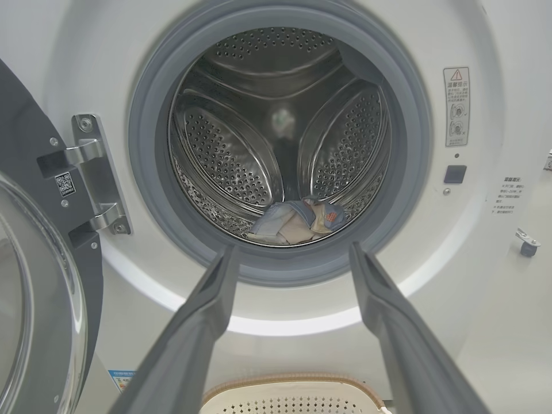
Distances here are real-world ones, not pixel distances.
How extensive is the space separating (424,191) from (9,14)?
39.4 centimetres

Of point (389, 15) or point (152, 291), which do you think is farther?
point (152, 291)

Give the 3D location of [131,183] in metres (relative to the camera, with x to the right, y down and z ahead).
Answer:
(-0.150, -0.024, 0.298)

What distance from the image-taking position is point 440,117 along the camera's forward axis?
0.27 m

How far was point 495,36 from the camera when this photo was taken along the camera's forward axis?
217 mm

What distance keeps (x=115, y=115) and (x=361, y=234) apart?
29.3cm

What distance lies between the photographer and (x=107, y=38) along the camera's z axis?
22.8 cm

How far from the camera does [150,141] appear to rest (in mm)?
274

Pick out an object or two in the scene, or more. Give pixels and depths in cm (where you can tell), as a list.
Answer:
- perforated steel drum [230,155]
- grey gasket [148,143]: 27.5 cm

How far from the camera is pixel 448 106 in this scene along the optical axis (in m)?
0.26

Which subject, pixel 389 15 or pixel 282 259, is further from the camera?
pixel 282 259

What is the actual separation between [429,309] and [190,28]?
40.6 centimetres

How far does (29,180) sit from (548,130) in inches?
17.33

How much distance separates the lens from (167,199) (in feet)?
1.02

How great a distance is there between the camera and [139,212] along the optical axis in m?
0.32

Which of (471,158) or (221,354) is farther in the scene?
(221,354)

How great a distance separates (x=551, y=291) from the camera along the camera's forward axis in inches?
28.13

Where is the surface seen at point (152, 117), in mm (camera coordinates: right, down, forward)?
(-114, -83, 262)
